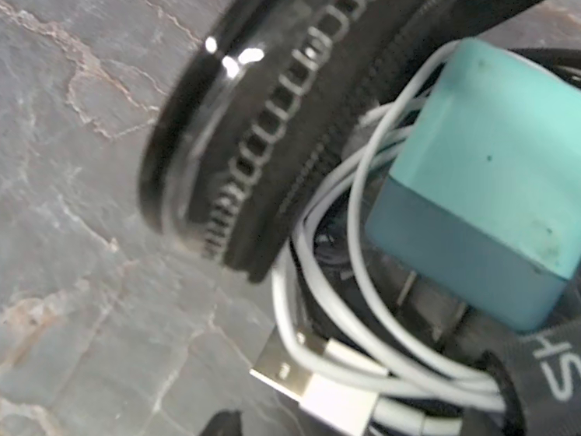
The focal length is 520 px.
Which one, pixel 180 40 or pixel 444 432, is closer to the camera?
pixel 444 432

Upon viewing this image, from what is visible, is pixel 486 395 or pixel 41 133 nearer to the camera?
pixel 486 395

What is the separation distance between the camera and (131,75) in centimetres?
16.7

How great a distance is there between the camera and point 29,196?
0.154 m

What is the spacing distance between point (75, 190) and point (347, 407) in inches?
3.84

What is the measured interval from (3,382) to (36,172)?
53 mm

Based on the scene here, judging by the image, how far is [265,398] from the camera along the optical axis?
0.127 metres

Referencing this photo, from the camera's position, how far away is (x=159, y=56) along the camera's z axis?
16.8 cm

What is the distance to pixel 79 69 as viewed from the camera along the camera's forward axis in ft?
0.558

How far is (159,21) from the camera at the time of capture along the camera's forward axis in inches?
6.87

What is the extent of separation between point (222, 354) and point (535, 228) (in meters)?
0.078

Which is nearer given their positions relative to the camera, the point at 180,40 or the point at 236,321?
the point at 236,321

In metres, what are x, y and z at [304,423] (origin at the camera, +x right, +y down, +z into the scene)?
(0.004, 0.042, 0.123)

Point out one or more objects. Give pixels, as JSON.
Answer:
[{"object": "teal cube plug adapter", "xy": [501, 180]}, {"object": "coiled white cable", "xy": [323, 291]}]

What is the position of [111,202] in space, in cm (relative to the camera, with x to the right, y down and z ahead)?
(-4.8, -0.5, 15.0)

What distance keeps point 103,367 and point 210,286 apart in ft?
0.096

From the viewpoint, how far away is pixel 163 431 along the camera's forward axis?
0.127 m

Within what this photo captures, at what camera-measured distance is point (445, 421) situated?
94 mm
